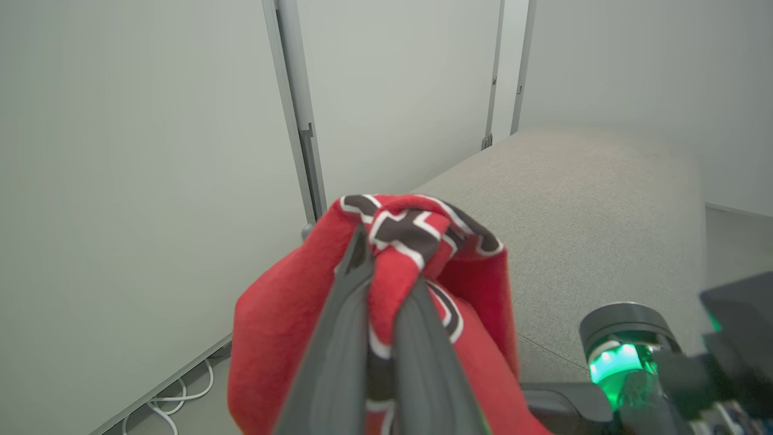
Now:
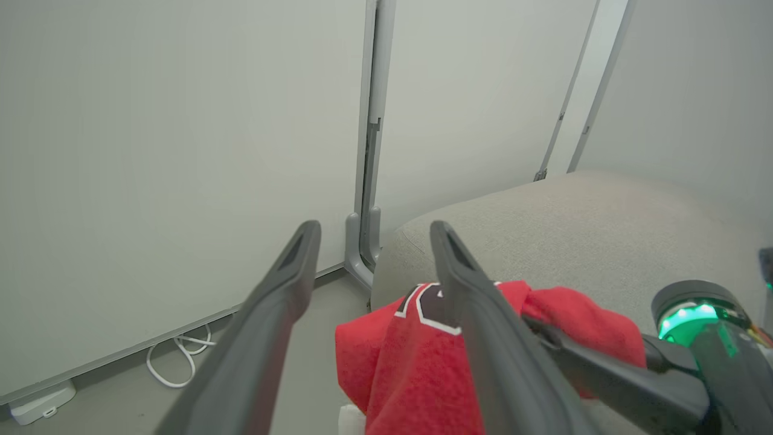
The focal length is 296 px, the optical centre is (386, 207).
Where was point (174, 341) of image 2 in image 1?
[148, 405]
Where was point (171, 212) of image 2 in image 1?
[101, 279]
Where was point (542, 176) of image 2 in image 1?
[489, 142]
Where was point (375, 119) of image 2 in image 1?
[306, 126]
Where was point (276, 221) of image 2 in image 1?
[224, 256]
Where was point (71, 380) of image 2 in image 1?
out of view
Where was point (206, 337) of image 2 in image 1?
[182, 392]
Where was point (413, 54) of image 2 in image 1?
[328, 49]
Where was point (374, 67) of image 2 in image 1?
[289, 72]
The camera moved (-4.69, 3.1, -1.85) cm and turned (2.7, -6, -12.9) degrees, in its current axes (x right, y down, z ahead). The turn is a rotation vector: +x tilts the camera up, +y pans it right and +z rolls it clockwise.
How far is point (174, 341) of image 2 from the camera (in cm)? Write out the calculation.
Match in image 1: (148, 405)
Lens distortion: too large to triangulate
Estimated depth ≈ 68.4 cm
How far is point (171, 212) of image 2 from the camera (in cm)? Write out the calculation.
Match in image 1: (101, 279)
Lens distortion: too large to triangulate
Estimated depth ≈ 53.5 cm
